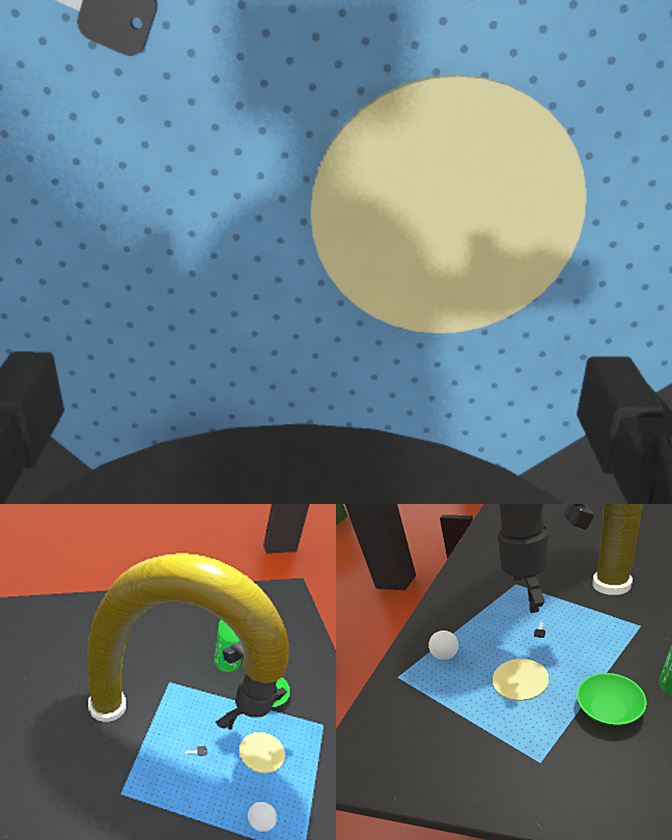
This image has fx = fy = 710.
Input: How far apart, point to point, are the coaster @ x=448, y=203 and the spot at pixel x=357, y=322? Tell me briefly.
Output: Approximately 6.3 centimetres.
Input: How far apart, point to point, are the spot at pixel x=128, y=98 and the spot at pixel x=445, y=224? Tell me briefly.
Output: Approximately 12.4 centimetres.
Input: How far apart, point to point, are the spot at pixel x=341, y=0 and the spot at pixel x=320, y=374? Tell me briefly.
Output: Approximately 14.9 centimetres.
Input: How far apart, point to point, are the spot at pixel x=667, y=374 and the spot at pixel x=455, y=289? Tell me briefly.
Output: Approximately 10.1 centimetres.
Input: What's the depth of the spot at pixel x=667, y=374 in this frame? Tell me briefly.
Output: Roughly 29.8 centimetres from the viewpoint.
